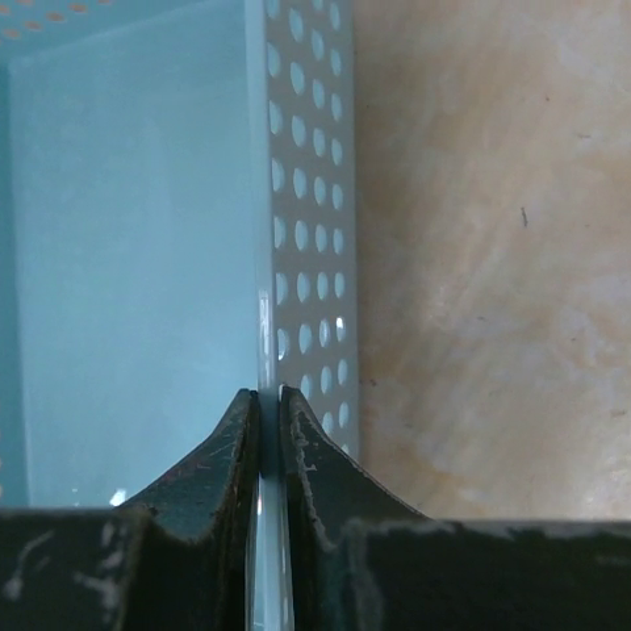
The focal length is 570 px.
Q1. Gripper needs clearance from the blue perforated basket at (92, 150). Right or left?
A1. Right.

Q2. Moving the gripper 9 inches ahead, are its fingertips left short of the blue perforated basket at (92, 150)?
A2. No.

